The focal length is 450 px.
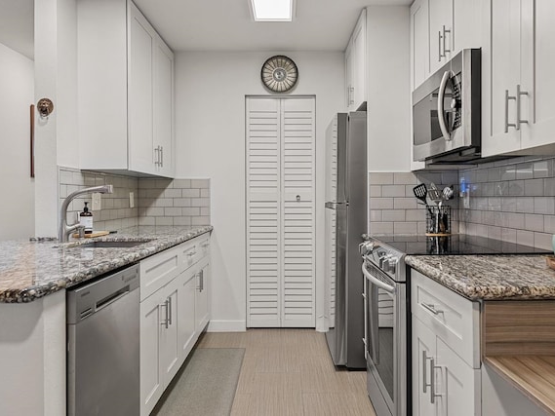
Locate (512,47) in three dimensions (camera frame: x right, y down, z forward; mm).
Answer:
(844, -578, 1596)

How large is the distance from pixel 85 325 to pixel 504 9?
1866 millimetres

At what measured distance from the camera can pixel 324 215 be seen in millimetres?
3884

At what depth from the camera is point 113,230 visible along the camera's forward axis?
130 inches

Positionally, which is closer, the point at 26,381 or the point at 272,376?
the point at 26,381

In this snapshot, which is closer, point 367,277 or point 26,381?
point 26,381

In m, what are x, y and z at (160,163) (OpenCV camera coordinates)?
(-0.89, -0.34, 3.44)

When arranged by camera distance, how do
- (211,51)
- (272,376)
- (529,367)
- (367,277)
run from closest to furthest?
(529,367) < (367,277) < (272,376) < (211,51)

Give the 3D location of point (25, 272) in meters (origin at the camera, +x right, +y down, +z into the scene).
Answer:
(-0.83, 0.21, 1.50)

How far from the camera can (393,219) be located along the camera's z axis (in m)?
3.01

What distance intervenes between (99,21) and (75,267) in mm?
1844

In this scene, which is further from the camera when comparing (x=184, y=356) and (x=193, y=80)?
(x=193, y=80)

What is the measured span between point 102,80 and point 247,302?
85.1 inches

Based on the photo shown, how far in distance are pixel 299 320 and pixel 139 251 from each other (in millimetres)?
2221

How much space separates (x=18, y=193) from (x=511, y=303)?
3736 millimetres

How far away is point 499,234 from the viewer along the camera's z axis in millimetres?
2414

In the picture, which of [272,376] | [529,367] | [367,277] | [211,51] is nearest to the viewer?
[529,367]

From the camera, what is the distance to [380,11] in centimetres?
298

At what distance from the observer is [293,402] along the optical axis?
8.41ft

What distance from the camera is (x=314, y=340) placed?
3652mm

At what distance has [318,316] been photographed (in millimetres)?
3907

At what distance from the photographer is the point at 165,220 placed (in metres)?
3.95

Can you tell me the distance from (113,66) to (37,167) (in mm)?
769
